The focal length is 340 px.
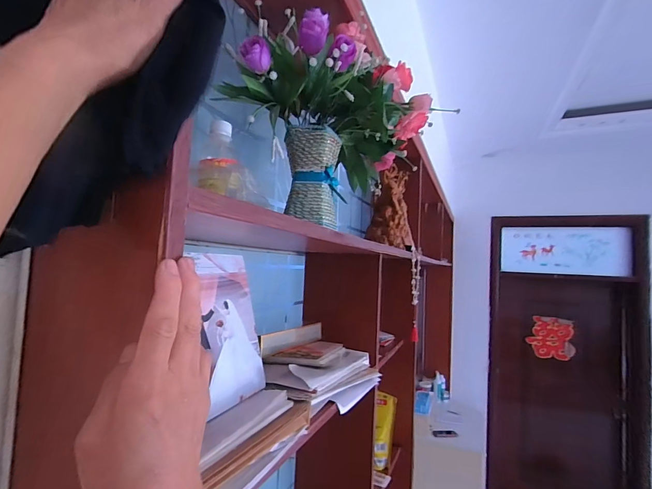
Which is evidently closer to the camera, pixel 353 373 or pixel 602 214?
pixel 353 373

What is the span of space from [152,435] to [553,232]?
104.85 inches

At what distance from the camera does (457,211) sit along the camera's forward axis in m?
2.676

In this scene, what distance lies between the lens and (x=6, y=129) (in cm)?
15.9

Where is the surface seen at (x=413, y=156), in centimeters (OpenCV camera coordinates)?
(32.7, -32.9, 126.3)

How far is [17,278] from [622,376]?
9.503 feet

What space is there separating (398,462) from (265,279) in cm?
86.5

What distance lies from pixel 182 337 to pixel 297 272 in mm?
793

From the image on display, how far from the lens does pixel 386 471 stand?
43.11 inches

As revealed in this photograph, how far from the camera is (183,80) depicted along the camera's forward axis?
235 mm

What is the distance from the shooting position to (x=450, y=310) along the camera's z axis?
275.2cm

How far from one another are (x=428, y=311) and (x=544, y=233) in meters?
1.013

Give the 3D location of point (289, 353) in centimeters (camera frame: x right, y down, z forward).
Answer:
(-8.4, 24.6, 76.6)

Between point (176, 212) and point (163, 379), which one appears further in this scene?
point (176, 212)

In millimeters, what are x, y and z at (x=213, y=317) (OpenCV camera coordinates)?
(-180, 118, 545)

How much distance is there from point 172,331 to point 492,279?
2754mm

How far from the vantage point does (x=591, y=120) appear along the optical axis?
1.901 m

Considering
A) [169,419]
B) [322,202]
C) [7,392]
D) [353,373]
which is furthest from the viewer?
[353,373]

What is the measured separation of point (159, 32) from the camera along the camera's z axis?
23.6 centimetres

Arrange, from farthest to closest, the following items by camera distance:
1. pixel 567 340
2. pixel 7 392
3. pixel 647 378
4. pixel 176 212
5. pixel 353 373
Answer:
1. pixel 567 340
2. pixel 647 378
3. pixel 353 373
4. pixel 7 392
5. pixel 176 212

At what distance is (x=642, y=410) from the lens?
2045 mm

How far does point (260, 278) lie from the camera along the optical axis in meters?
0.951

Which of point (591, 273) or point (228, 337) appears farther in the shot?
point (591, 273)
